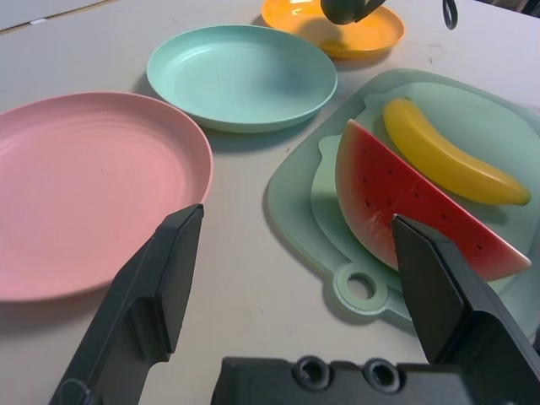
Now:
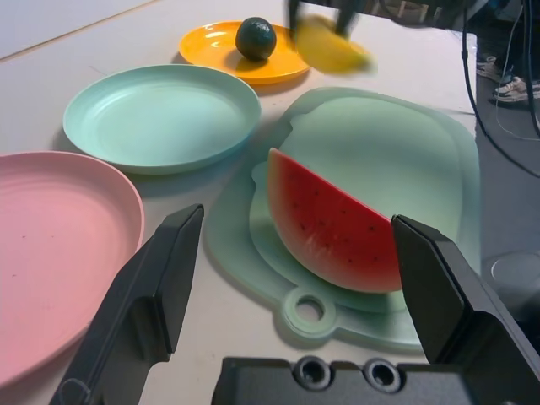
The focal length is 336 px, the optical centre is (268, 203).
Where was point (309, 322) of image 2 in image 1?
[358, 299]
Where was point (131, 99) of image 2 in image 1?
[210, 55]
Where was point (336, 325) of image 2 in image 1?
[385, 306]
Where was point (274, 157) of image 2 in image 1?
[351, 128]
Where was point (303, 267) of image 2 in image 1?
[359, 245]
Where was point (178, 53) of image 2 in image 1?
[260, 15]
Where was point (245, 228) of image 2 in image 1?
[307, 196]
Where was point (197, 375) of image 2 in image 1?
[244, 324]
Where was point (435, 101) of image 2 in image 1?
[528, 100]
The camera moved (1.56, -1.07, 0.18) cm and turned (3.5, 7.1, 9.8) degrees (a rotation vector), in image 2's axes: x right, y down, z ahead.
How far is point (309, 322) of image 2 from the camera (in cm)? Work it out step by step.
Match in image 1: (358, 299)
Lens distortion: small
Corrected for the turn = (358, 299) rotated by (-3.5, -7.1, -9.8) degrees = (332, 305)
Shift in x = 332 − 309 = 23 px
Pixels from centre = 332 − 268 = 64 px
Depth = (focal length × move right − pixels from centre × move ahead) ÷ shift = (336 × 1.56 − 64 × 0.18) ÷ 23 = (524.16 − 11.52) ÷ 23 = 512.64 ÷ 23 = 22.3 cm
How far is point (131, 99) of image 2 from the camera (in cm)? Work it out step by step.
Match in image 1: (210, 55)
Lens distortion: small
Corrected for the turn = (210, 55) rotated by (-3.5, -7.1, -9.8) degrees = (145, 90)
Shift in x = 145 − 131 = 14 px
Pixels from centre = 145 − 268 = -123 px
Depth = (focal length × move right − pixels from centre × move ahead) ÷ shift = (336 × 1.56 − (-123) × 0.18) ÷ 14 = (524.16 − (-22.14)) ÷ 14 = 546.3 ÷ 14 = 39.0 cm
